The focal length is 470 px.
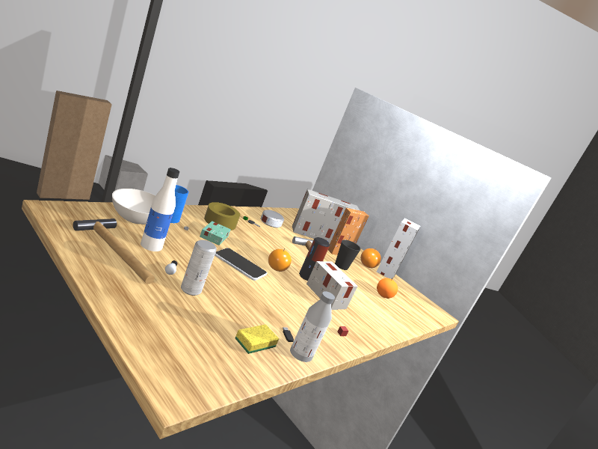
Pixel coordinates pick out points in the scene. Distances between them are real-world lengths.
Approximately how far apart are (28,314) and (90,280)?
1367 mm

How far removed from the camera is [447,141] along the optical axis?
1650 mm

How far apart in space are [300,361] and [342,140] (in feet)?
3.68

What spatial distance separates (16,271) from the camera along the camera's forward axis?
2.39 meters

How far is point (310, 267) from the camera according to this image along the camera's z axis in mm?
1447

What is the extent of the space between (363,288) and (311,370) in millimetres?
549

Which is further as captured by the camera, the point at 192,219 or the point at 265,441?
the point at 265,441

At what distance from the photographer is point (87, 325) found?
2.24 metres

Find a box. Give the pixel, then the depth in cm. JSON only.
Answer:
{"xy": [398, 248], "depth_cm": 169.4}

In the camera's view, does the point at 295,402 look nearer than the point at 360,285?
No

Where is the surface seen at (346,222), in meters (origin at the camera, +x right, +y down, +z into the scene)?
(0.171, -0.007, 1.689)

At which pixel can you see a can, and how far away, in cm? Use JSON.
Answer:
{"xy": [198, 267], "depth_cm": 112.7}

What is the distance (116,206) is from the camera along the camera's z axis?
133.4 cm

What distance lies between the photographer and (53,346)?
204.5 cm

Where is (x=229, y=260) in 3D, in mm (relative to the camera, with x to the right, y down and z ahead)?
(-203, 106, 1377)

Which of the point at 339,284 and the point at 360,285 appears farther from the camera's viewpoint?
the point at 360,285

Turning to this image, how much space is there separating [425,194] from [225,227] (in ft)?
2.41

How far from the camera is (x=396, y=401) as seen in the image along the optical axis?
1794 millimetres

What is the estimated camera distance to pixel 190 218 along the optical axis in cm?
156.0
